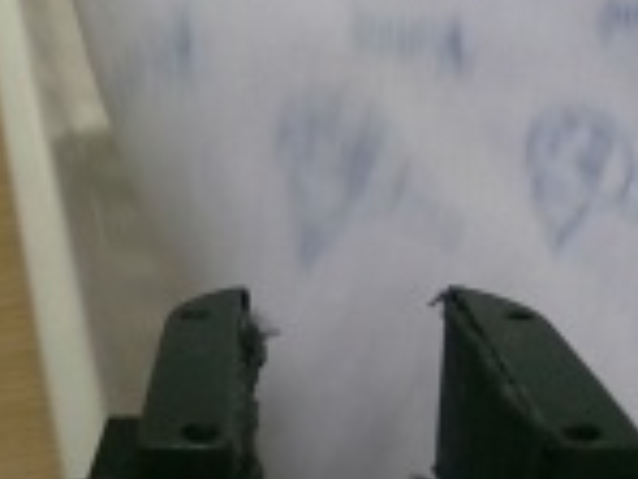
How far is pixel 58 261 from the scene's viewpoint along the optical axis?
108 mm

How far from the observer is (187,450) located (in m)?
0.075

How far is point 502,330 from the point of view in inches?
3.81

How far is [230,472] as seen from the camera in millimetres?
76

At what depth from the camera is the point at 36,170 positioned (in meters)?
0.128

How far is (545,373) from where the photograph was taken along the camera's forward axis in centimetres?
8.7

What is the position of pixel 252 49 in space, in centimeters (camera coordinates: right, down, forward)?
(-1.2, -3.2, 16.4)

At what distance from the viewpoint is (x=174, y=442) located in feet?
0.249

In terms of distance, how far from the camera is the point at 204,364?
91mm

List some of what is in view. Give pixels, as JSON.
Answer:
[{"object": "cloth", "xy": [631, 75]}]

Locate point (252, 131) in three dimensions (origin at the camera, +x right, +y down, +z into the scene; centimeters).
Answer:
(-1.2, -1.8, 16.2)
